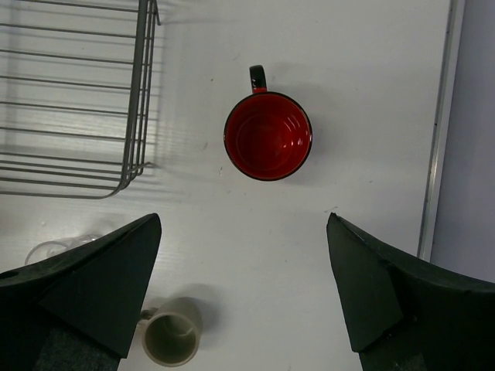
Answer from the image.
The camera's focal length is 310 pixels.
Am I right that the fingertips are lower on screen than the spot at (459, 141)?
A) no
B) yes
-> B
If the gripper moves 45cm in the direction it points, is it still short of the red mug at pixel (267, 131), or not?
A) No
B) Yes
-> A
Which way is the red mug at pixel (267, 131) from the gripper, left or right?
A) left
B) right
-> B
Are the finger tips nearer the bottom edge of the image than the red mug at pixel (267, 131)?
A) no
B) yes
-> B
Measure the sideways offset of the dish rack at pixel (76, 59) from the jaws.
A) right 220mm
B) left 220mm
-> B
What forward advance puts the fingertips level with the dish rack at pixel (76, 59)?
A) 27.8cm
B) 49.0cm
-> A
